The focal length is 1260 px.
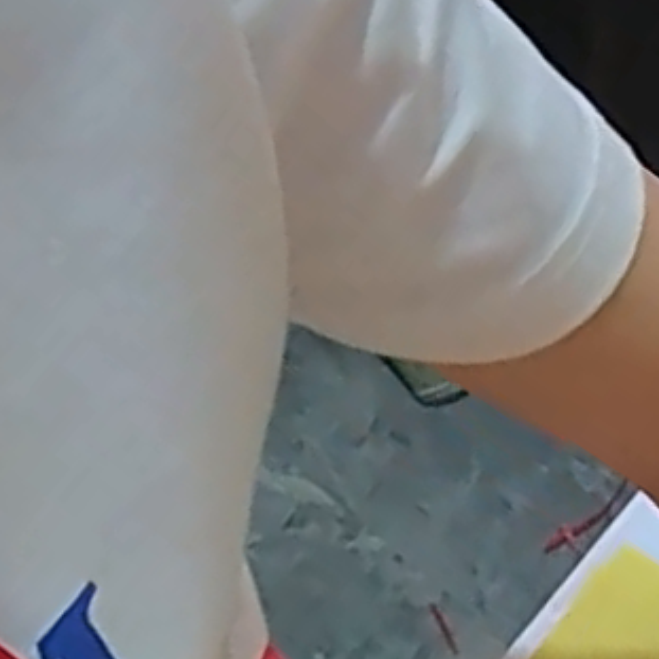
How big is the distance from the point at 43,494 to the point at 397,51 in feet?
0.305

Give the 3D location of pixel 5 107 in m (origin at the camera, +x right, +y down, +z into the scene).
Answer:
(-0.046, -0.032, 0.184)

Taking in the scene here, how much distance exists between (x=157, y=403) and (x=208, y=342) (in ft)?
0.042

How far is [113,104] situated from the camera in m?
0.190

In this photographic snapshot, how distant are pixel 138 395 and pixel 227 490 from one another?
2.7cm

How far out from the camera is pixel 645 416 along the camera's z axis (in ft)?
0.925

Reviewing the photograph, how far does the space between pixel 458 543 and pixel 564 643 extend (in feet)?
3.441

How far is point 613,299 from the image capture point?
0.864 feet

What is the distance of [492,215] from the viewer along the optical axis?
23.9 cm

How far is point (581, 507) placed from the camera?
1.513 m

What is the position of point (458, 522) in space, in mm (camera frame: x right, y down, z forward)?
(156, 227, 1527)

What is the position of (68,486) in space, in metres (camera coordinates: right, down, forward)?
(-0.039, 0.023, 0.202)

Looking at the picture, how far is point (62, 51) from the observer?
0.185 meters

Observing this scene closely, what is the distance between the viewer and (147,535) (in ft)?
0.695

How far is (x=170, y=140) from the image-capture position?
196 mm

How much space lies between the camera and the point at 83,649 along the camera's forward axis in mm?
206
